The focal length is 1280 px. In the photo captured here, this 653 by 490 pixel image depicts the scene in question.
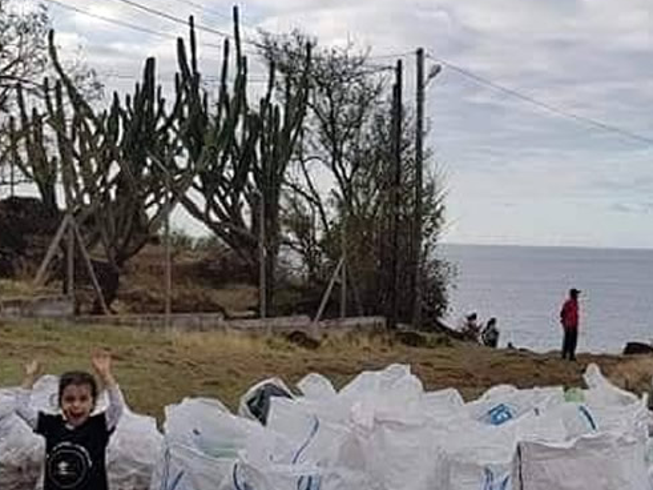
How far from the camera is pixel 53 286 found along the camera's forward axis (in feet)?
81.9

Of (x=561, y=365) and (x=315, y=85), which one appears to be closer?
(x=561, y=365)

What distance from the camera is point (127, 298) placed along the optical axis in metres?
25.4

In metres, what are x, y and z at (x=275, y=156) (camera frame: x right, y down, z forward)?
(-1.05, -1.90, 28.30)

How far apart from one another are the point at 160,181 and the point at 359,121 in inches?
226

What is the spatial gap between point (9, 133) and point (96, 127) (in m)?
4.48

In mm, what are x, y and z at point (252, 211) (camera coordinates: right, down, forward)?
(-1553, -714, 28008)

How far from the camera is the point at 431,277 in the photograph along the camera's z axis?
1131 inches

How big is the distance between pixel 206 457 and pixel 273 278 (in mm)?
22442

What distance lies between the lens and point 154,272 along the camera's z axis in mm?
27806

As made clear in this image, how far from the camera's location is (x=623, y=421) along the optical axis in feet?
16.8

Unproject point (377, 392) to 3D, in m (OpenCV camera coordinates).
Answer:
(0.23, 0.68, 5.95)

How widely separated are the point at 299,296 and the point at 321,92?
5601 millimetres

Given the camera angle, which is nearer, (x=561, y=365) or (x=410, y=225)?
(x=561, y=365)

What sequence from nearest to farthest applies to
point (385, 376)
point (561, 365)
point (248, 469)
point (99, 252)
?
point (248, 469), point (385, 376), point (561, 365), point (99, 252)

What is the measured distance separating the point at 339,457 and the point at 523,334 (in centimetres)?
3295

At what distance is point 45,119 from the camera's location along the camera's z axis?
26.1 m

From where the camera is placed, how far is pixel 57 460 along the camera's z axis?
189 inches

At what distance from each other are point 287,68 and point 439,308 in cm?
656

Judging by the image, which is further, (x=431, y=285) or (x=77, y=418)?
(x=431, y=285)

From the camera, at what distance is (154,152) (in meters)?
27.0

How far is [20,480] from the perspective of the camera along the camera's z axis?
696cm

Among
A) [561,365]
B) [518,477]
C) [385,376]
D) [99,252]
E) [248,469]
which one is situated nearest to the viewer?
[518,477]
